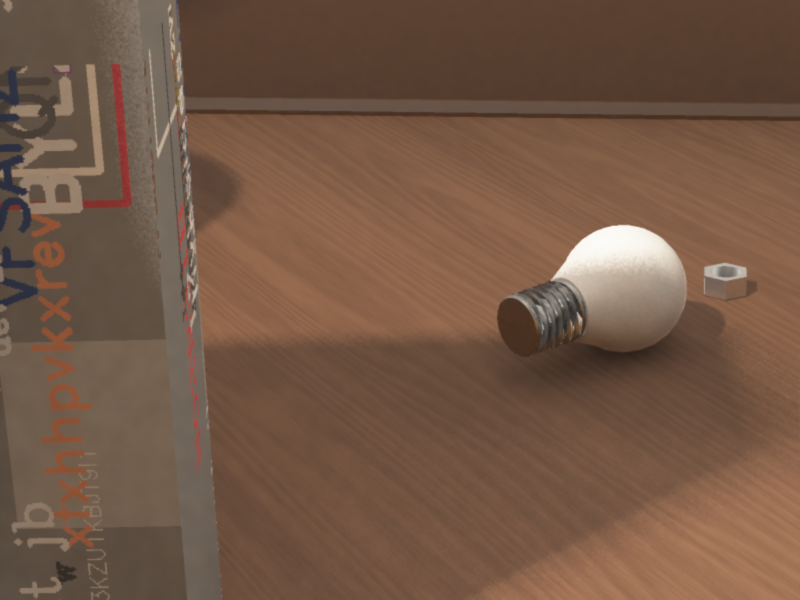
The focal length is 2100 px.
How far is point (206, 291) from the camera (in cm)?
50.1
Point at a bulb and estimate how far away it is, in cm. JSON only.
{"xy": [600, 296], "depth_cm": 44.4}
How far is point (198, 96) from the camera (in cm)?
62.5
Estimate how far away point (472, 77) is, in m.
0.604
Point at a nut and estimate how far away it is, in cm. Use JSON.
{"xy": [725, 281], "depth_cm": 48.3}
